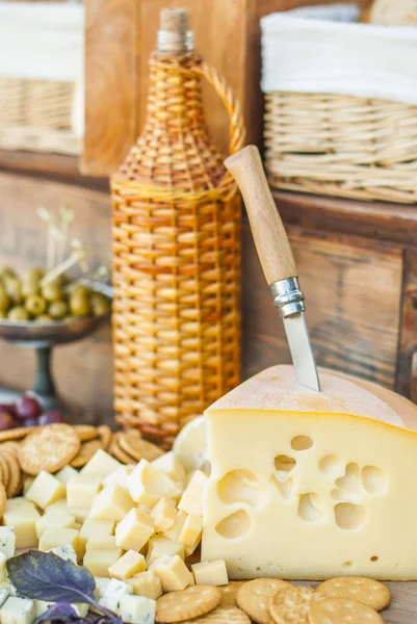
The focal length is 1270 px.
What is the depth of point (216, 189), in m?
0.887
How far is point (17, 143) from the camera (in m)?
1.090
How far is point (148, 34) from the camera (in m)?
0.968
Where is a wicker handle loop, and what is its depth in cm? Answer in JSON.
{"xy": [228, 105], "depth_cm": 87.5}
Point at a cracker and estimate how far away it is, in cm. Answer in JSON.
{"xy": [357, 591], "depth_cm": 76.7}
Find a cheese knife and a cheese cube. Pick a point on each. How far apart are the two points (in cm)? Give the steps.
Cheese knife: pixel (275, 258), depth ≈ 80.2 cm
Cheese cube: pixel (151, 485), depth ≈ 82.9 cm
Gap in the image plane ≈ 16.7 cm
Depth gap = 82.9 - 80.2 = 2.7 cm
Distance = √(gap in the image plane² + depth gap²) = √(16.7² + 2.7²) = 16.9 cm
